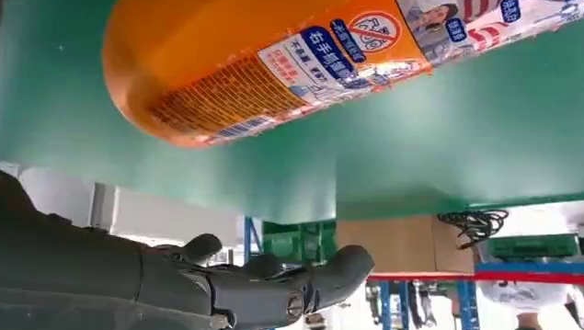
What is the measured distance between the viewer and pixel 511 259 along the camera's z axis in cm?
193.7

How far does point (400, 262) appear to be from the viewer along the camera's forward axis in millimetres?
727

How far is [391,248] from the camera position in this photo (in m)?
0.739

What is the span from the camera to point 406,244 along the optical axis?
28.64 inches

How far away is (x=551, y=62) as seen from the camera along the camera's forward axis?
10.05 inches

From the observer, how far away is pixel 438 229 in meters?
0.733
